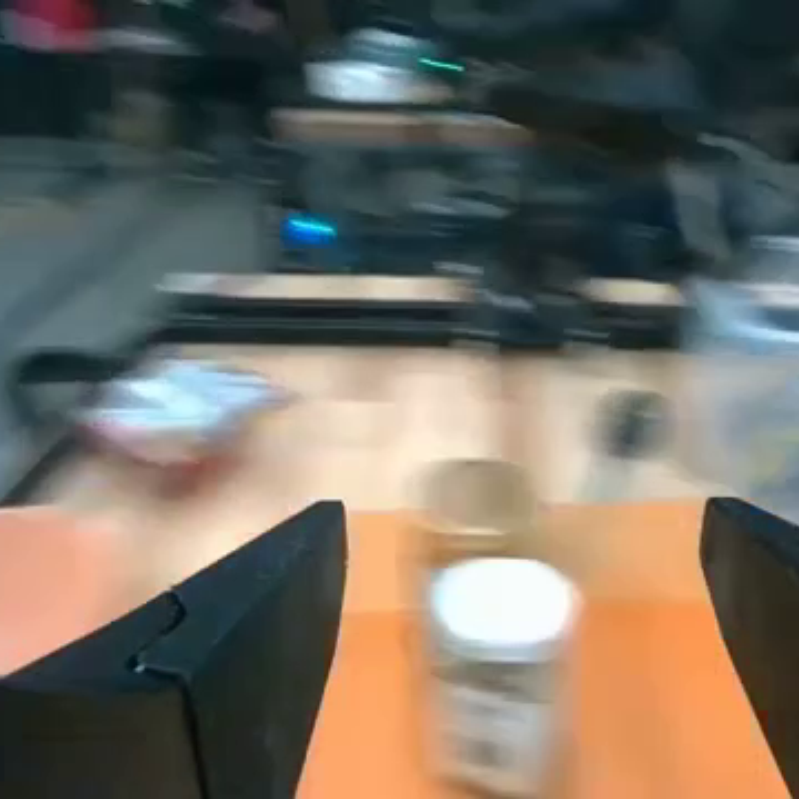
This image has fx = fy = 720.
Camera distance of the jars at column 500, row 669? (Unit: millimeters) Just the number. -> 274
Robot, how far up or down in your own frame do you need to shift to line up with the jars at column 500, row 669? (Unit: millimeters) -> down: 132
